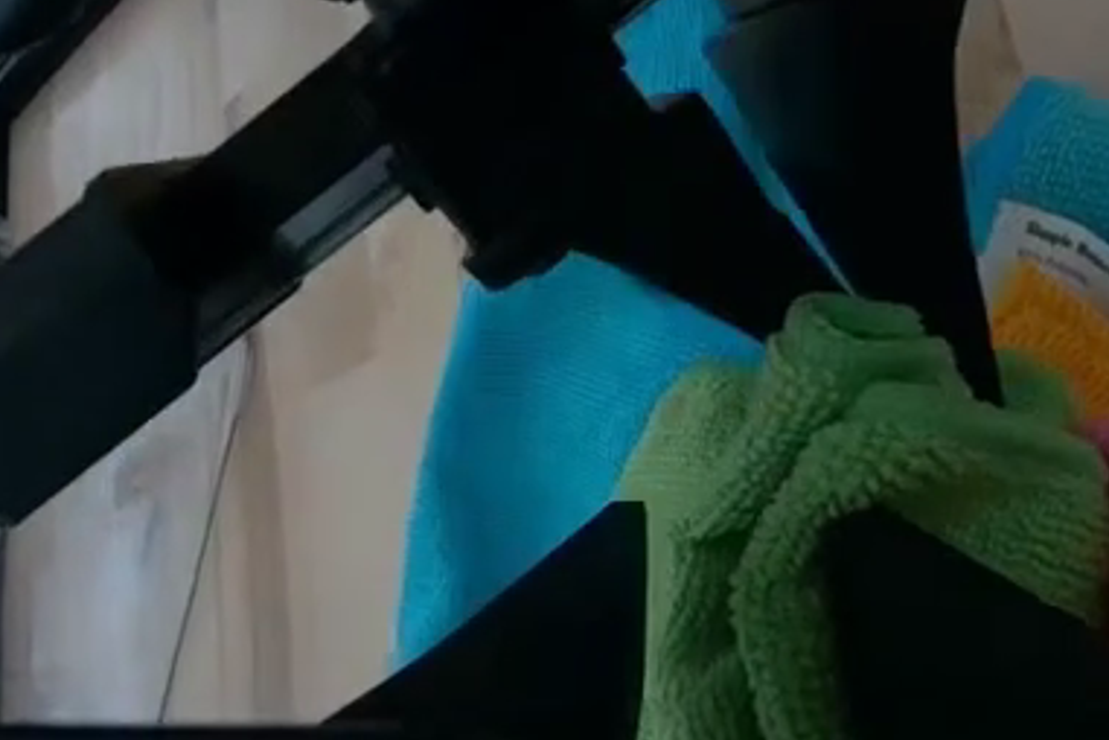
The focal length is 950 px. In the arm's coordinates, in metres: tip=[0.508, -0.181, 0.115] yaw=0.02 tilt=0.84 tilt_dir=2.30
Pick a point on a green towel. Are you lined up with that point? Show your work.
Green towel: pixel (781, 575)
Going straight down, the gripper lands at: (760, 557)
Offset right in the picture ≈ 0.006 m
Offset up in the picture ≈ -0.002 m
Picture right, in the arm's axes = (cos(yaw), sin(yaw)) = (cos(0.02), sin(0.02)) = (1.000, 0.020)
Picture up, in the arm's axes = (-sin(yaw), cos(yaw)) = (-0.020, 1.000)
Move = offset right × picture right + offset up × picture up = 0.006 × (1.000, 0.020) + (-0.002) × (-0.020, 1.000) = (0.006, -0.002) m
New position = tip + move = (0.508, -0.181) + (0.006, -0.002) = (0.514, -0.183) m
Distance to move = √(0.006² + (-0.002)²) = 0.006 m
Lined up (within 0.02 m)? 0.006 < 0.02, so yes
